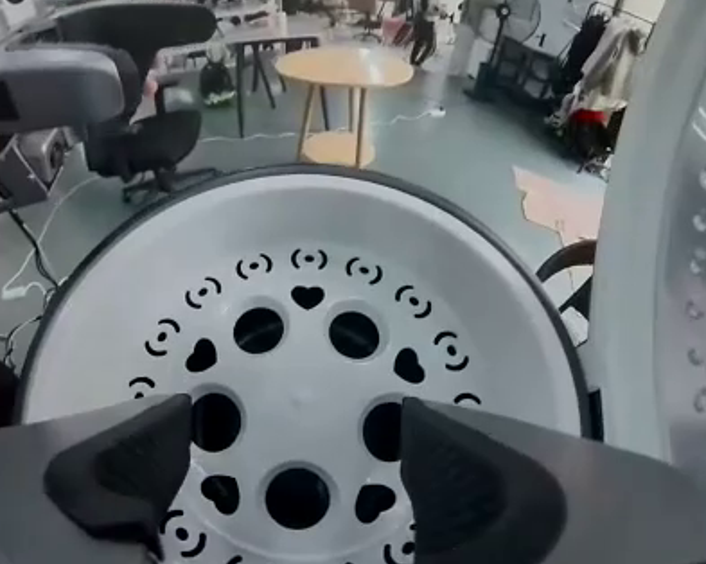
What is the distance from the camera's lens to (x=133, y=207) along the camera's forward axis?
137.7 centimetres

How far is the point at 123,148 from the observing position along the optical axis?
894 mm

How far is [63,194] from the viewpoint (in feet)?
4.509

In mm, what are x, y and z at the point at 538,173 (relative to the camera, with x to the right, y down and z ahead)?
(1634, -902, 2134)

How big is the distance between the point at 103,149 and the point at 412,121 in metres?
2.449

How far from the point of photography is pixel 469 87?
3.211 meters

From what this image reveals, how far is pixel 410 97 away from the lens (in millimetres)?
2701

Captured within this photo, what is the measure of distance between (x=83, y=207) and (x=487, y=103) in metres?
4.306

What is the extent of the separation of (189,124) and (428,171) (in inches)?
63.50

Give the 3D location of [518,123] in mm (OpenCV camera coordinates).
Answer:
(1954, -1749, 2717)

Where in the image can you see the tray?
[290,322]

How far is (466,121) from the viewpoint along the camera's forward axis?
98.86 inches

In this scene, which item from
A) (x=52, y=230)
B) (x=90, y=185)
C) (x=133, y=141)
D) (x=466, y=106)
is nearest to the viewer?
(x=133, y=141)

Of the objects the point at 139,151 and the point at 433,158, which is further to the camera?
the point at 433,158

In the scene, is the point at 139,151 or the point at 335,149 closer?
the point at 139,151

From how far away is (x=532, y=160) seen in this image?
2.246m

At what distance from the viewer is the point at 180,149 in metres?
1.049

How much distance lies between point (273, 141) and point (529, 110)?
3.324 metres
